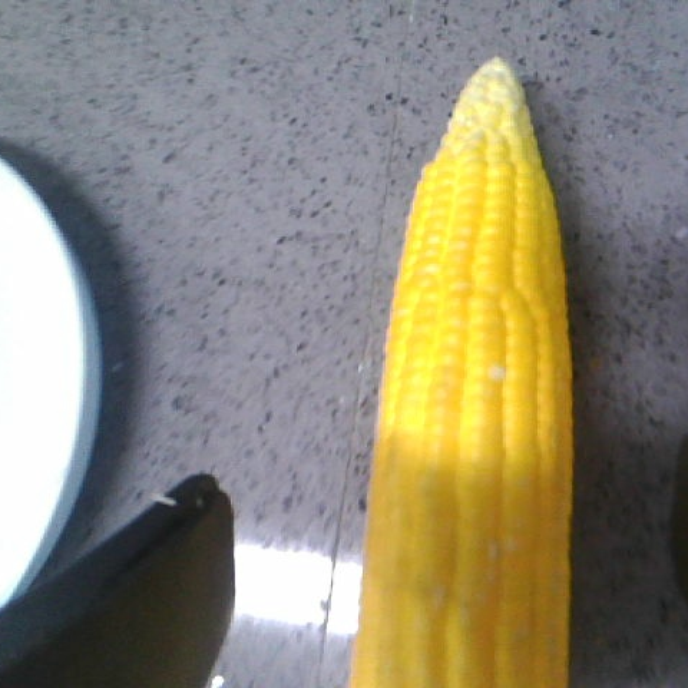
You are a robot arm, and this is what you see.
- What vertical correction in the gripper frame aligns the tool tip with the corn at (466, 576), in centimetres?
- Down: 2.7 centimetres.
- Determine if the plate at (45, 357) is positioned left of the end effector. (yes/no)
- Yes.
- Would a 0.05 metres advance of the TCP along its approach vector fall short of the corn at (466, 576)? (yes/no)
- No.
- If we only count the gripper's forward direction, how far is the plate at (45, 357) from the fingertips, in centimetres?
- Around 10.4 centimetres.
